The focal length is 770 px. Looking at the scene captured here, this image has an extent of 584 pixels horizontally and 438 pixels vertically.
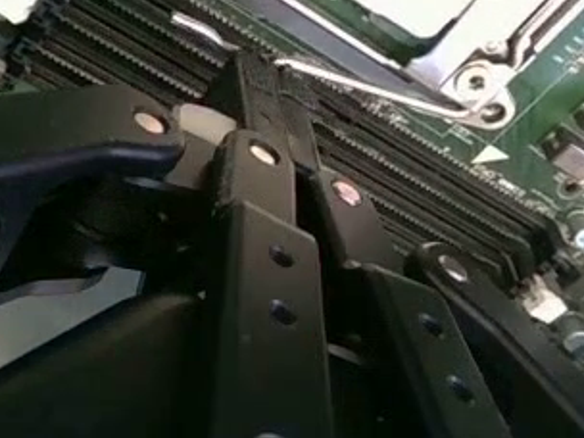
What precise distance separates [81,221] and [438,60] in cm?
9.3

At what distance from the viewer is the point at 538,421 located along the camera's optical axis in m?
0.105

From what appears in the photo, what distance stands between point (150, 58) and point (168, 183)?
6.7 centimetres

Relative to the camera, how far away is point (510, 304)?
0.122 m

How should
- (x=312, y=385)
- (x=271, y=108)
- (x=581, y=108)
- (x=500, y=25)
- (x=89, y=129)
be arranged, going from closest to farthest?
(x=312, y=385), (x=89, y=129), (x=271, y=108), (x=500, y=25), (x=581, y=108)

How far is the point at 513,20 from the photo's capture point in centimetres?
16.2

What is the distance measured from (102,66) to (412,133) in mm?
75

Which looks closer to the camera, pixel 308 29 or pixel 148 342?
pixel 148 342

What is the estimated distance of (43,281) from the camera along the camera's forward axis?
0.339ft

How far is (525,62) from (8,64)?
0.112 meters

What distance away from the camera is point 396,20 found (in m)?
0.159

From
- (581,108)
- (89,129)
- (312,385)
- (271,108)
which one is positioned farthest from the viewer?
(581,108)

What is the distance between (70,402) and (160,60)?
0.112 metres

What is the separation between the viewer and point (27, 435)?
0.063m

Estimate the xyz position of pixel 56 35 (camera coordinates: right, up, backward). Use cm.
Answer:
(-5.1, 4.0, -16.0)

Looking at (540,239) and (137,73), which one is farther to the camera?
(540,239)

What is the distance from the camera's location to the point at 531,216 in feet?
0.658

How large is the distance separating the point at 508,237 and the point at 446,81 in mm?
53

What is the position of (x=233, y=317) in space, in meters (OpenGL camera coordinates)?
(-0.006, -0.010, -0.079)

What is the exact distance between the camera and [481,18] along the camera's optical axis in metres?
0.160

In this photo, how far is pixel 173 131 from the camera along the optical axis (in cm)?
11.1

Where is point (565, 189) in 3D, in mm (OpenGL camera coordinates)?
(67, 8, -198)

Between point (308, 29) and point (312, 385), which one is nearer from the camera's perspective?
point (312, 385)
